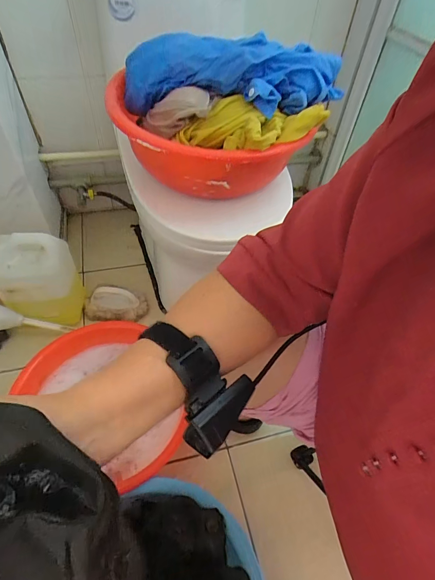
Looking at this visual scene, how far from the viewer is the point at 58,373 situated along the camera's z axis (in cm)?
80.8

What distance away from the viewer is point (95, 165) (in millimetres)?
1098

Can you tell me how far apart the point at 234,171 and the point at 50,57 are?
0.583m

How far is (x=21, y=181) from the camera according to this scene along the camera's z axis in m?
0.969

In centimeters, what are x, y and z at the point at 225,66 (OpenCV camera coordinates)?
(1.3, -34.4, 51.7)

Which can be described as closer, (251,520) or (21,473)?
(21,473)

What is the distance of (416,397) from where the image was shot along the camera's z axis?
230 millimetres

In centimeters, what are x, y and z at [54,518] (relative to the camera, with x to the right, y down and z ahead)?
(-8.8, 12.3, 18.2)

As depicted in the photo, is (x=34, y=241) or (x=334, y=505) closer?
(x=334, y=505)

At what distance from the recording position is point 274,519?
69.2 cm

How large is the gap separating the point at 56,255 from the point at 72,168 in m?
0.420

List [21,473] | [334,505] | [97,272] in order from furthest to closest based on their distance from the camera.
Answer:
[97,272]
[334,505]
[21,473]

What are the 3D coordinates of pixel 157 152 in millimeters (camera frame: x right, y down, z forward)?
(-94, -213, 521)

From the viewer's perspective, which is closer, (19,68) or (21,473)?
(21,473)

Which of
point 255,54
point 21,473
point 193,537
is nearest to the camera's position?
point 21,473

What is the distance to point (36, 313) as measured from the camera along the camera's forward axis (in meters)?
0.983

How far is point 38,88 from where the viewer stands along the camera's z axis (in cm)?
96.0

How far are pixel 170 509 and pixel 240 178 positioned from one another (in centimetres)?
58.5

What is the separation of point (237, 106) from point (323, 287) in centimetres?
39.7

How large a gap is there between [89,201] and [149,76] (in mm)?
726

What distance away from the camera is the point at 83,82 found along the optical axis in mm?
924

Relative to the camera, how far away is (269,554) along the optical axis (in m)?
0.653

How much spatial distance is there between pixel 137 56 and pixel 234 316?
1.623 ft
